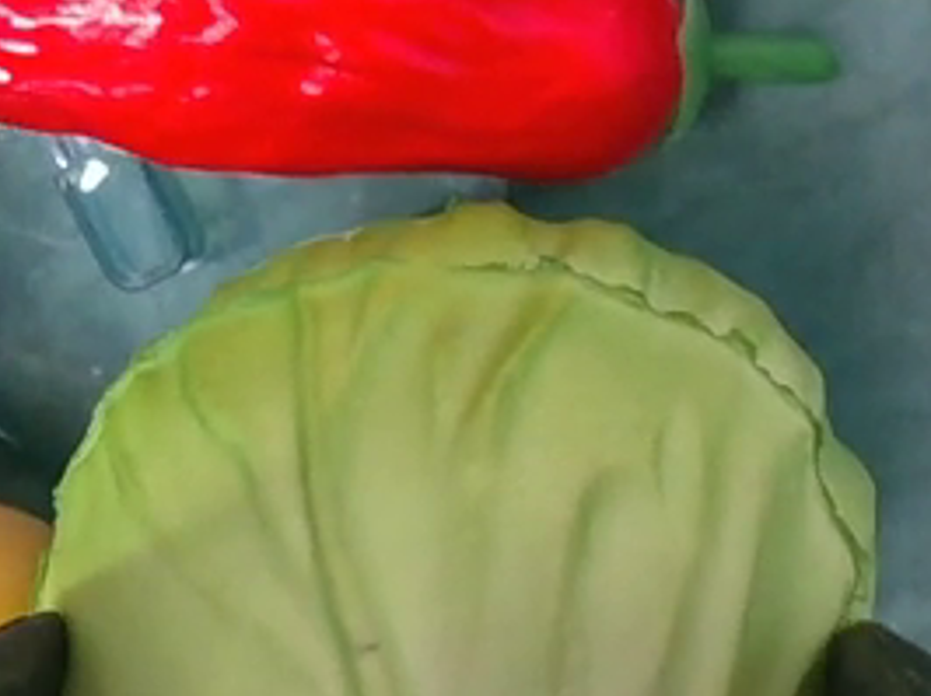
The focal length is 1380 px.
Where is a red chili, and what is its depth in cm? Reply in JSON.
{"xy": [225, 36], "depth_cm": 14.9}
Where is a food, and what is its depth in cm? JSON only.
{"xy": [456, 571], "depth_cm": 12.6}
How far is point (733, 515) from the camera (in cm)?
13.2
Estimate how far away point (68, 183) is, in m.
0.20
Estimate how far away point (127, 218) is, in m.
0.20
